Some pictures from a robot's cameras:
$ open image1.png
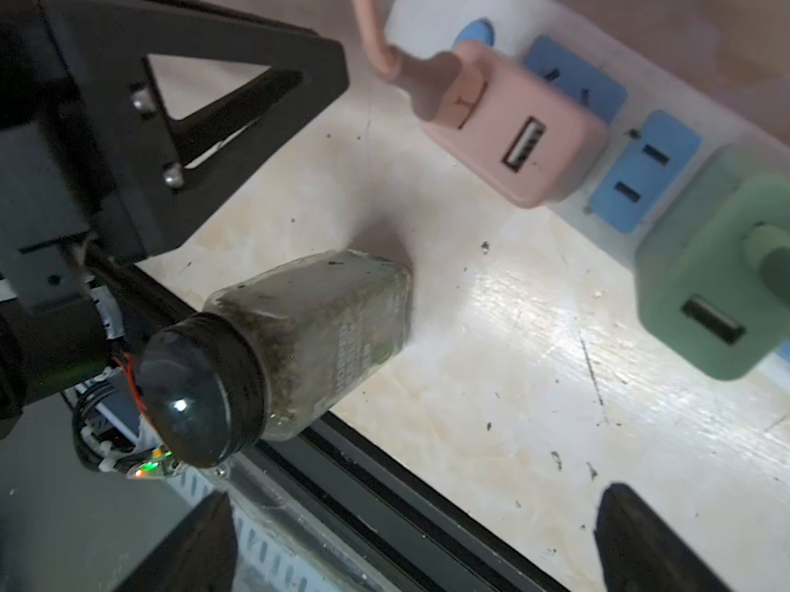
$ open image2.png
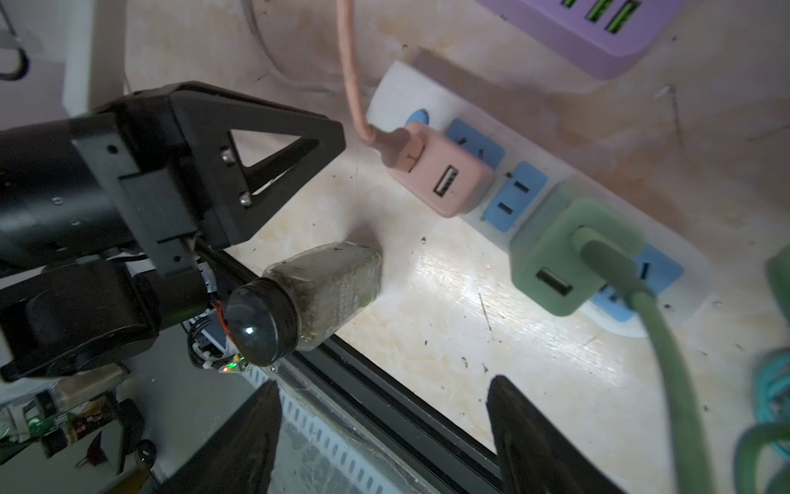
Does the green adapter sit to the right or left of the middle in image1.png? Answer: right
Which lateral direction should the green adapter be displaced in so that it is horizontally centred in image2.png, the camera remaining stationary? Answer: left
